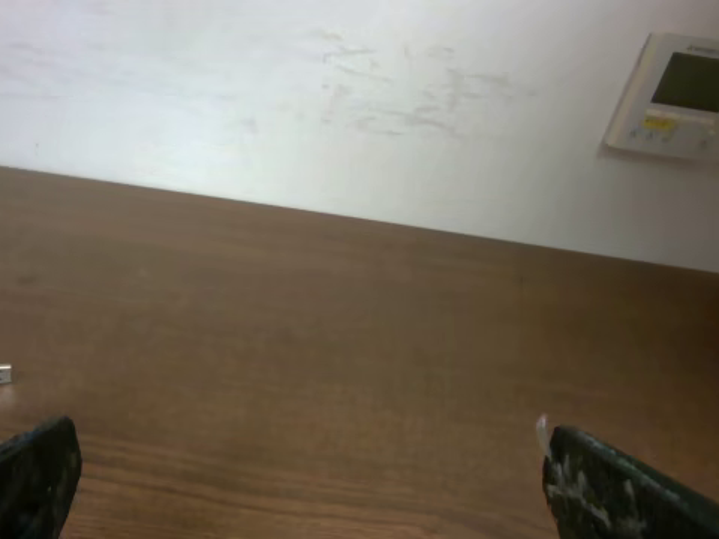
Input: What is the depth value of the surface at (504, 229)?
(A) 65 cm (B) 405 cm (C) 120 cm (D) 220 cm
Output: (A)
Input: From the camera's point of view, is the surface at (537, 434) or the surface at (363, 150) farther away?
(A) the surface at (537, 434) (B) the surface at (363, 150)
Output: (B)
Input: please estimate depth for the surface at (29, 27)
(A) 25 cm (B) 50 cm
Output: (B)
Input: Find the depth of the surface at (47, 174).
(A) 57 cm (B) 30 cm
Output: (A)
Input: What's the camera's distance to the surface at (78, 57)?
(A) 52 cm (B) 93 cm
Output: (A)
